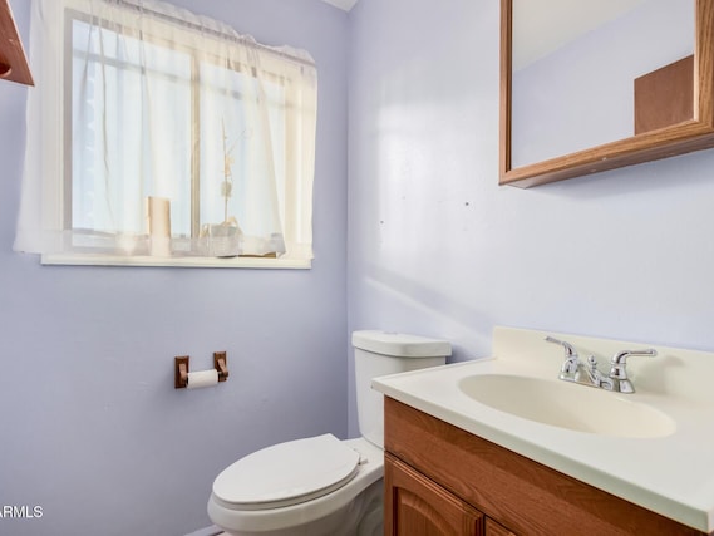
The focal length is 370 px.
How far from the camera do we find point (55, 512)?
4.26 ft

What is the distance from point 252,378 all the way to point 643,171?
1590 mm

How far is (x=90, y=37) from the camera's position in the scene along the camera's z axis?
132 centimetres

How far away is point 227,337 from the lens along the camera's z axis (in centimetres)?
162

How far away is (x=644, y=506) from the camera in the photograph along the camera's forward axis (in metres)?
0.46

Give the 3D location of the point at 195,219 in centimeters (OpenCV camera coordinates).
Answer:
(-67, -20, 151)

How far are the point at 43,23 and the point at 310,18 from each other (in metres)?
1.12

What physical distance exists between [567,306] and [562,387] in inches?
9.1

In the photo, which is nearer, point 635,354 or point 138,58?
point 635,354

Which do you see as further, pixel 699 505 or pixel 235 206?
pixel 235 206

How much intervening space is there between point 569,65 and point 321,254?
1261 millimetres

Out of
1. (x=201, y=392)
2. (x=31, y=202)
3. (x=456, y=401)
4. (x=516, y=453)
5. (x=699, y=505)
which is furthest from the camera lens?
(x=201, y=392)

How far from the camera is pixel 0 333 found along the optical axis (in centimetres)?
123

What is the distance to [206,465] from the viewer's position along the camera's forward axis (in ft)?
5.19

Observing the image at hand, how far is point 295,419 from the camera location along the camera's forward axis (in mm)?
1800

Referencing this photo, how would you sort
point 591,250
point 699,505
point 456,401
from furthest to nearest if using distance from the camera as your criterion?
point 591,250, point 456,401, point 699,505

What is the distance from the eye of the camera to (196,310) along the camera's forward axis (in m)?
1.55

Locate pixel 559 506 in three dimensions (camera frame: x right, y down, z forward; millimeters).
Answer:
(308, 364, 566)

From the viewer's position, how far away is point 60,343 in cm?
131

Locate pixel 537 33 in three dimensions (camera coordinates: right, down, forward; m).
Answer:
(0.52, -0.67, 1.06)

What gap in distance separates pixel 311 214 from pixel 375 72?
29.2 inches

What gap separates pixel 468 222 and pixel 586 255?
41 cm

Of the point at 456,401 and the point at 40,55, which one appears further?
the point at 40,55
